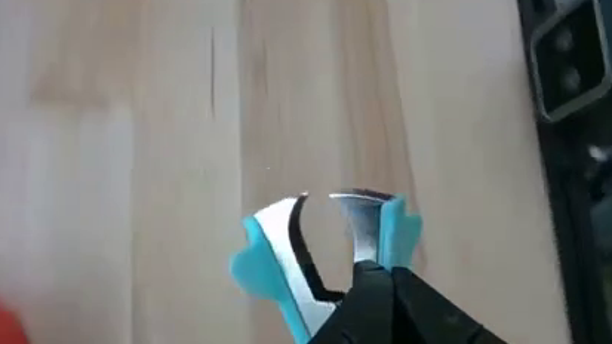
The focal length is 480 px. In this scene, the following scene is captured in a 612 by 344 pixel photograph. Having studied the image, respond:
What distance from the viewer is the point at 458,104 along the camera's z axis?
267 mm

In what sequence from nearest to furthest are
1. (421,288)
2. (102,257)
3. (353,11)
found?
(421,288) < (102,257) < (353,11)

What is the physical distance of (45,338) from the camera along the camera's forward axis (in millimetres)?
218

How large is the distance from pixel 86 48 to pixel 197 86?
0.058 m

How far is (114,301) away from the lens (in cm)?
22.5

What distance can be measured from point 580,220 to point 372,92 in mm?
137

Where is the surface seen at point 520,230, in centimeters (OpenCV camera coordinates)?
(11.7, 3.2, 25.1)

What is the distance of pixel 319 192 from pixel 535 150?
0.127 meters

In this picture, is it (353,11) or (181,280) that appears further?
(353,11)

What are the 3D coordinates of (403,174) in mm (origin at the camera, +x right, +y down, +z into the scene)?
(52, 1, 253)

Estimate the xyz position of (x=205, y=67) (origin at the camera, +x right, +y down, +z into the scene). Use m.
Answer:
(-0.052, -0.054, 0.259)

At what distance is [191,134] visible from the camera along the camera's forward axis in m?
0.249

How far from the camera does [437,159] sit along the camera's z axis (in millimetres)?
257

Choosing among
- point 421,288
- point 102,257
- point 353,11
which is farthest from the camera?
point 353,11

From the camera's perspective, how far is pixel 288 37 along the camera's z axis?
26.7 cm

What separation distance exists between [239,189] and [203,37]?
0.084m

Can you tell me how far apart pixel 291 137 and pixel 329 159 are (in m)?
0.023

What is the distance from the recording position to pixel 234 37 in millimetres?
264

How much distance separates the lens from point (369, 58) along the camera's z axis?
0.882 feet

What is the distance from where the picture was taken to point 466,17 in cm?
28.2

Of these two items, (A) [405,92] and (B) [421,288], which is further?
(A) [405,92]

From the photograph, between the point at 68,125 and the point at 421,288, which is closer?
the point at 421,288

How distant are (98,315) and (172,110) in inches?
4.10
